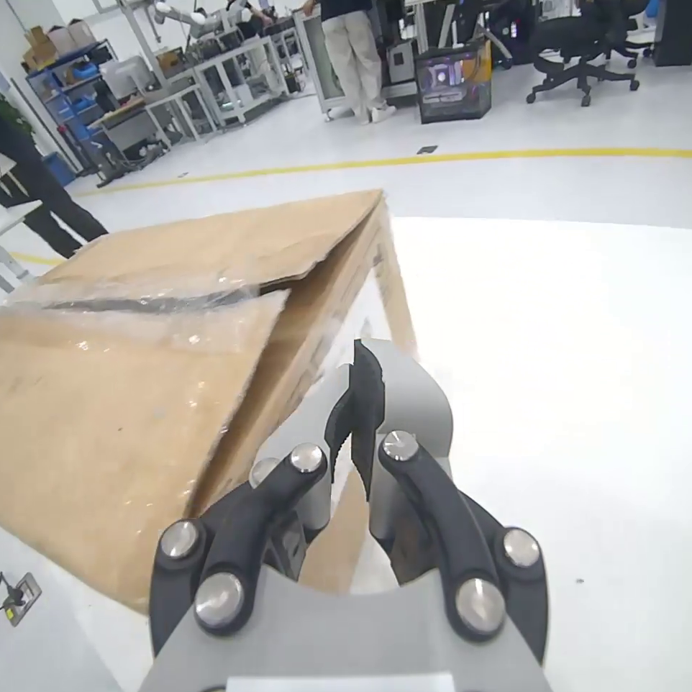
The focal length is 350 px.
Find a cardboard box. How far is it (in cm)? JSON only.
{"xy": [88, 428], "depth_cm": 15.4}
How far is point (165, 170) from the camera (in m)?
3.846
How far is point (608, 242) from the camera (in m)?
0.363
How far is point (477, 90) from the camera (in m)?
2.283
